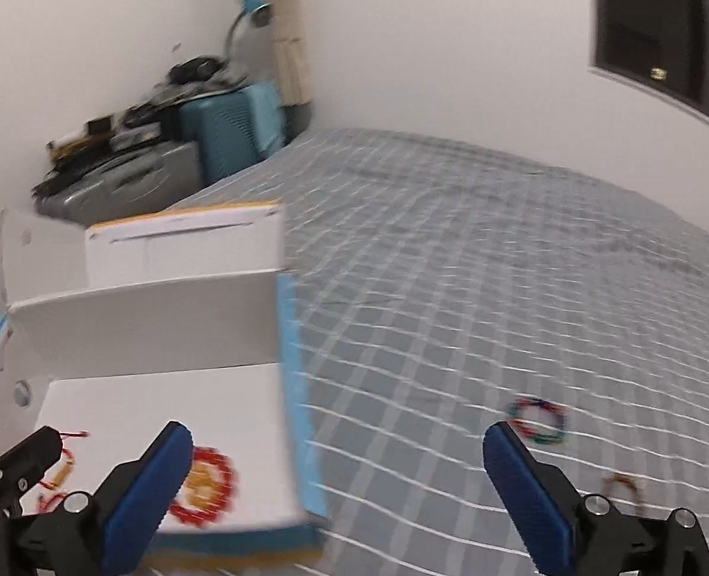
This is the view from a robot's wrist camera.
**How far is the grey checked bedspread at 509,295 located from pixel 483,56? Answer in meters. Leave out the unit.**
0.857

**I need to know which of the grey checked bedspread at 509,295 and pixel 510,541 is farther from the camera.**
grey checked bedspread at 509,295

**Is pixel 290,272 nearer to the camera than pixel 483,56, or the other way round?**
pixel 290,272

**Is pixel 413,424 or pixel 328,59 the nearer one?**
pixel 413,424

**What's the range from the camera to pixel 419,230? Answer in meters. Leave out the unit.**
0.725

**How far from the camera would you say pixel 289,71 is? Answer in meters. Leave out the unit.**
1.085

